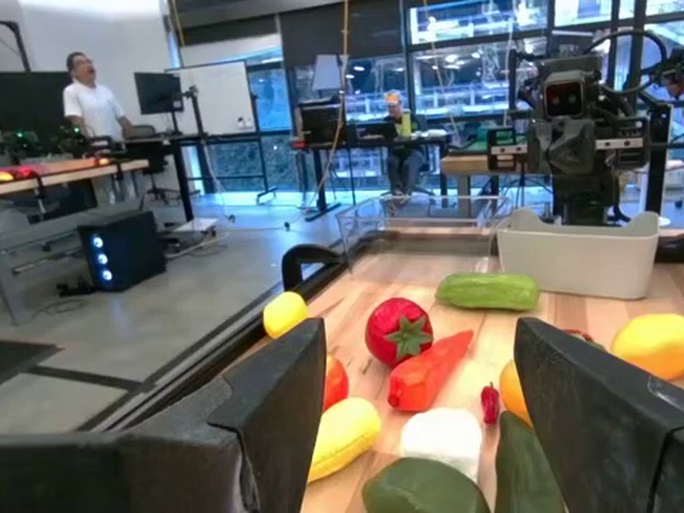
Query: please estimate depth for pixel [247, 167]
I need it in feet. No need to be exact. Say it as you would aloud.
Result: sixteen feet
Query: I want to know how far the whiteboard at [225, 93] is from the camera. I need it in feet. No need to be exact. Say it as you would aloud.
Result: fifteen feet
Query: From where the camera stands, is pixel [114, 341] or pixel [394, 384] closer?
Result: pixel [394, 384]
Query: What's the range from the camera to pixel [540, 469]? I need it in feet. No need to be exact. Say it as you would aloud.
Result: one foot
Query: Distance, pixel [394, 384] to pixel [247, 167]? I need it in feet. No need to be exact. Say it as you would aloud.
Result: sixteen feet
Query: Estimate the extra distance from the camera to pixel [42, 194] compared with pixel [443, 403]. I need it in feet. No need to be exact. Say it as you would aloud.
Result: ten feet
Query: Please report the distance between the lens and pixel [128, 184]. I need it in feet. No need to be exact. Say it as you would aloud.
Result: thirteen feet
Query: Let me check the distance from pixel [42, 194] to the whiteboard at [225, 93]. I need it in feet. No need to be exact. Say it as you would aloud.
Result: six feet
